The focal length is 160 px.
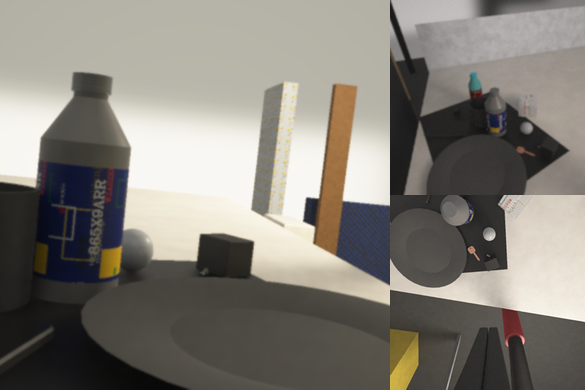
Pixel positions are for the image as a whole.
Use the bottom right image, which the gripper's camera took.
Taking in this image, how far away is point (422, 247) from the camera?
1.767 ft

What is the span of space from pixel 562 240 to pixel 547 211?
0.11 meters

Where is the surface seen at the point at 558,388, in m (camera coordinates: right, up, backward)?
(1.051, -1.433, -2.246)

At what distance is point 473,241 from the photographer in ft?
1.73

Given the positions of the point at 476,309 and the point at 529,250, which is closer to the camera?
the point at 529,250

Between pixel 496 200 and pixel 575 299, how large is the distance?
18.58 inches

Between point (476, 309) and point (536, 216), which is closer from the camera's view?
point (536, 216)

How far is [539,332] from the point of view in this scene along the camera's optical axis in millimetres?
1801

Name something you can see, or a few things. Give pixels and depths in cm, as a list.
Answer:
- key (473, 251): 53.8 cm
- box (515, 204): 42.9 cm
- bottle (456, 210): 34.1 cm
- ball (489, 234): 47.7 cm
- plate (426, 248): 53.9 cm
- block (491, 263): 52.0 cm

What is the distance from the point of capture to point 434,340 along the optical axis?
1.89 m

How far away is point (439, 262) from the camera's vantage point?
1.830 ft

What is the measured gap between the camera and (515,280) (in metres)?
0.58

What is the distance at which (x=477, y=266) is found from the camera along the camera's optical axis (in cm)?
56.4

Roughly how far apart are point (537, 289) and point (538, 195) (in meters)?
0.32

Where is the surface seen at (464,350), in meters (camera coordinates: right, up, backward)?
(-0.282, -0.723, -1.947)

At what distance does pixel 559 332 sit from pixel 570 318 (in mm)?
1289

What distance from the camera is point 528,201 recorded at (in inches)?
16.70
